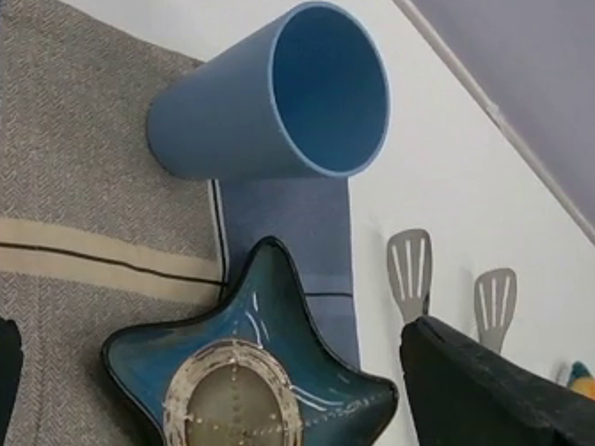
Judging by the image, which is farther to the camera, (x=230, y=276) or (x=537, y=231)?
(x=537, y=231)

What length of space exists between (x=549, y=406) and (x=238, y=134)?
0.871 ft

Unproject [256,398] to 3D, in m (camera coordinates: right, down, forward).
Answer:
(-0.025, 0.107, 0.417)

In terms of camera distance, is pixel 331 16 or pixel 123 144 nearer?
pixel 331 16

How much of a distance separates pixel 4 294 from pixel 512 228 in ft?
1.73

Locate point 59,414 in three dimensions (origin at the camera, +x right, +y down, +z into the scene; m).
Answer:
(-0.115, 0.093, 0.324)

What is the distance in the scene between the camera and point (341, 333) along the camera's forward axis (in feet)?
1.58

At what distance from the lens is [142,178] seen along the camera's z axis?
402mm

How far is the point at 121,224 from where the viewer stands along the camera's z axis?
1.252 feet

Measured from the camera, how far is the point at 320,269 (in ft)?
1.58

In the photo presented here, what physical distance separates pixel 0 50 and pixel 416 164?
370mm

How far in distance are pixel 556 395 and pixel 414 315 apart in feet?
1.52

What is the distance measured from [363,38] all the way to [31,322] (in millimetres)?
221

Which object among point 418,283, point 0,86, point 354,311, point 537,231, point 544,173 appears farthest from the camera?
point 544,173

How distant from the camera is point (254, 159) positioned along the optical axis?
348mm

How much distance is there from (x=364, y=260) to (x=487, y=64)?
12.17 inches

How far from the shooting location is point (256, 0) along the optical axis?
0.52 m

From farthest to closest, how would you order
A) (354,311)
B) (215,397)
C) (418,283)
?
1. (418,283)
2. (354,311)
3. (215,397)

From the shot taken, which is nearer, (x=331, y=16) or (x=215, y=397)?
(x=331, y=16)

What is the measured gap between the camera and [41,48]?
37.4cm

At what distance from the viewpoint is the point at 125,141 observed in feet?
1.31

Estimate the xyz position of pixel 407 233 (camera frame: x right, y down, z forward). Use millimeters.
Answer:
(89, 9, 580)

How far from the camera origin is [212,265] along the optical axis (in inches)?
16.52
